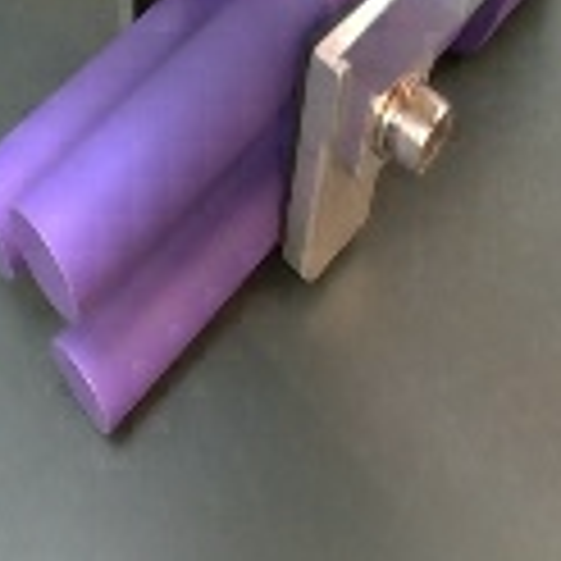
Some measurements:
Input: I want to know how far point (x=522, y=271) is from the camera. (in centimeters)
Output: 15.2 centimetres
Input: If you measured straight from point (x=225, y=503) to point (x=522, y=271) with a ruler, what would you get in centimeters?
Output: 7.2 centimetres
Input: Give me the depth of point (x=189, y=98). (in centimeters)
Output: 11.5 centimetres
